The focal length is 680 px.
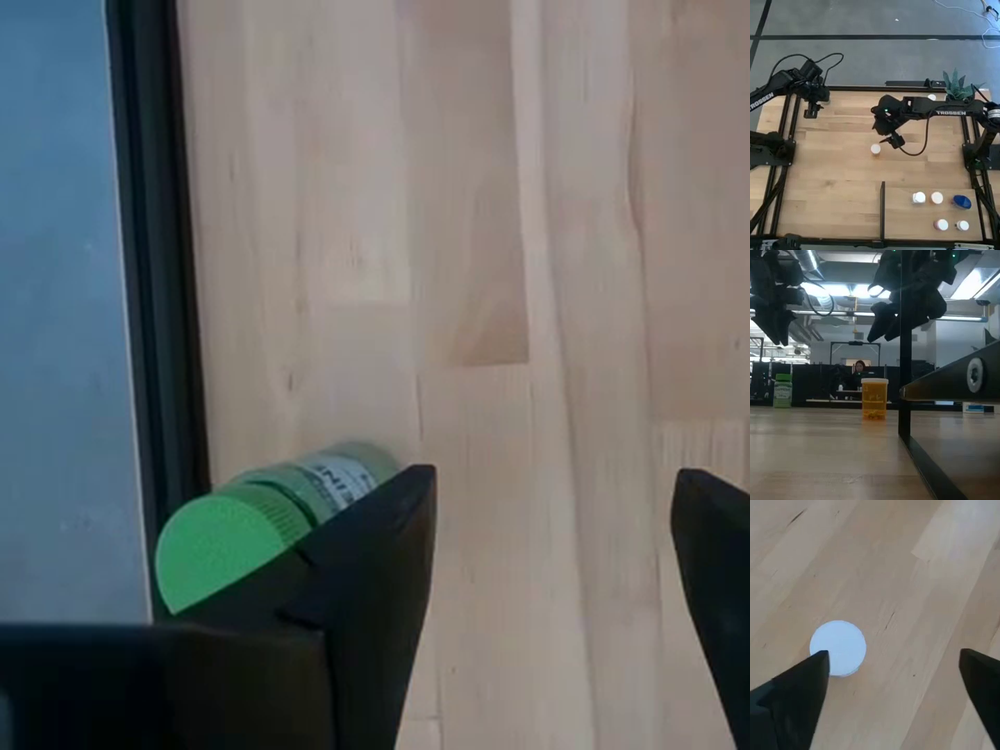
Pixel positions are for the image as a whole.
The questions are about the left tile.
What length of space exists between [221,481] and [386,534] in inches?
10.08

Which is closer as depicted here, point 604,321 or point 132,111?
point 604,321

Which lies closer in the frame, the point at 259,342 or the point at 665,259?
the point at 665,259

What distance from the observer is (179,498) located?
314 mm

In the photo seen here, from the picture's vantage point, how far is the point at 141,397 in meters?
0.32

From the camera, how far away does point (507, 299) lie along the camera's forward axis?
263 mm

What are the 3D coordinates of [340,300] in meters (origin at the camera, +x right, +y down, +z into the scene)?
(-0.013, -0.031, 0.296)

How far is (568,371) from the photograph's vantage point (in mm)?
252

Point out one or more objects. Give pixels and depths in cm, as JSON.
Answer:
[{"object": "green-capped bottle", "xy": [253, 530], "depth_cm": 20.5}, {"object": "black frame rail", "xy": [158, 249], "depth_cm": 32.0}]

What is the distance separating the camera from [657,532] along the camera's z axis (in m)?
0.24

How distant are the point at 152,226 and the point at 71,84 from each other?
0.10 meters

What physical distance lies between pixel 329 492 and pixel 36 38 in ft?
1.00

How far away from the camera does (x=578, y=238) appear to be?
9.83 inches

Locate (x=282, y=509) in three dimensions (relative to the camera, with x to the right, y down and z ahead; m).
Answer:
(-0.027, 0.040, 0.210)

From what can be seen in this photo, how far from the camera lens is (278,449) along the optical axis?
31.0 centimetres

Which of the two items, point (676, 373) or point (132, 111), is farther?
point (132, 111)

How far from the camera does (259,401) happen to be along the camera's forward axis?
12.37 inches

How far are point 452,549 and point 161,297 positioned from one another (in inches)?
6.64
